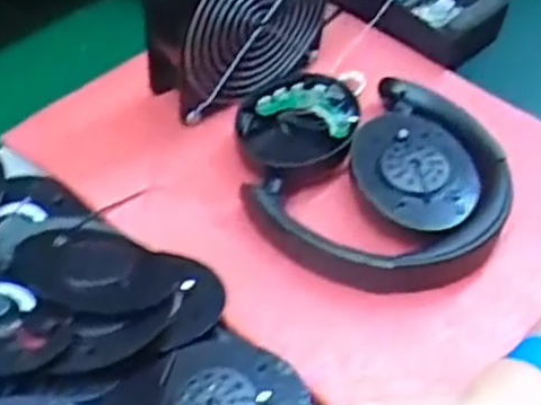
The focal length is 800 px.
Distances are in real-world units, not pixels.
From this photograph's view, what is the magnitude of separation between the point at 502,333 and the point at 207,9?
0.241 m

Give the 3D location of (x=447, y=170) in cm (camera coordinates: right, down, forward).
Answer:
(10.3, -1.8, 46.5)

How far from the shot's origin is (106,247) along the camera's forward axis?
0.422m

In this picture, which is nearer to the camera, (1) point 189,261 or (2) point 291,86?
(1) point 189,261

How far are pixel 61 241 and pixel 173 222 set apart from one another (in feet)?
0.213

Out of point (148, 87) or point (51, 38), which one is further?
point (51, 38)

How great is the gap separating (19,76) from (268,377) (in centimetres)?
35.7

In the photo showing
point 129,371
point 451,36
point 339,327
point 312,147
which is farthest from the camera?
point 451,36

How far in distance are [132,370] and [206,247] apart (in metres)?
0.096

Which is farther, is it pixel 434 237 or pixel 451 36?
pixel 451 36

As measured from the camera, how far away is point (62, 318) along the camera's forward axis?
37.1 cm

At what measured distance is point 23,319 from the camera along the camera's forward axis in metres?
0.372

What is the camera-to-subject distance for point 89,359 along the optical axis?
0.366m

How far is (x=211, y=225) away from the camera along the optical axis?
464 millimetres

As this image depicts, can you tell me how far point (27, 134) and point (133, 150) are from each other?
0.221 feet

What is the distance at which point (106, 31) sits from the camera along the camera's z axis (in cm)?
60.1

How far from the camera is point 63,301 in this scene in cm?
38.1

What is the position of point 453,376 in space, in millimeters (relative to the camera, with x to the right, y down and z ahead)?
(93, 88, 405)

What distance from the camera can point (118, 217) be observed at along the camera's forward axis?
1.490 ft

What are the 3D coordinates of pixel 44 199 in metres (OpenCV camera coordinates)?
(-0.130, -0.002, 0.463)

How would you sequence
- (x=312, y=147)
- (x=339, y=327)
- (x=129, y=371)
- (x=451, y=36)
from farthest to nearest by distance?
(x=451, y=36) → (x=312, y=147) → (x=339, y=327) → (x=129, y=371)

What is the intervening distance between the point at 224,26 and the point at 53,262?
17.0 centimetres

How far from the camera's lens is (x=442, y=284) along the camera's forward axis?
1.471ft
